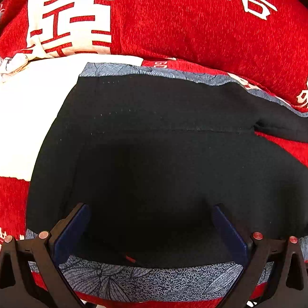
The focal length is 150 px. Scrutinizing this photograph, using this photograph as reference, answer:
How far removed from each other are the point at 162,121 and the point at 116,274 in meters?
0.162

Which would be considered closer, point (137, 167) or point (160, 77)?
point (137, 167)

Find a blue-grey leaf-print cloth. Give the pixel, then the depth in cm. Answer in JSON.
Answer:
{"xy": [149, 282], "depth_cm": 8.7}

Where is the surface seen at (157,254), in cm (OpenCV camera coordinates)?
(0.3, 8.3, 10.1)

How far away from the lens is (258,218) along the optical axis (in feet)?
0.381

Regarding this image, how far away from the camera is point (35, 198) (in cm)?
12.0

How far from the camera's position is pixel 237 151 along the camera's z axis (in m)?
0.146

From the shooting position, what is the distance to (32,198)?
12.0cm

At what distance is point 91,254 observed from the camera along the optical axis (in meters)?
0.099

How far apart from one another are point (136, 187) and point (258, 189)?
13.5cm

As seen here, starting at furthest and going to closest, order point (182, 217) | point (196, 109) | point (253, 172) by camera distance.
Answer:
point (196, 109), point (253, 172), point (182, 217)

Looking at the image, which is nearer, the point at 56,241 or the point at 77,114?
the point at 56,241

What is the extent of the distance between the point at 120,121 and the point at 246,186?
0.528 feet

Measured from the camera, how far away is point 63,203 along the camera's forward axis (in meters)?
0.121

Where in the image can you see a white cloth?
(14,114)

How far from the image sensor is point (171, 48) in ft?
1.001

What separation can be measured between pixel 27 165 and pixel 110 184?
129 mm

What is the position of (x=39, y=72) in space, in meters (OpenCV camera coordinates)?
(-0.290, -0.217, 0.244)

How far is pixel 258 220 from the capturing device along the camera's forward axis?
115 mm
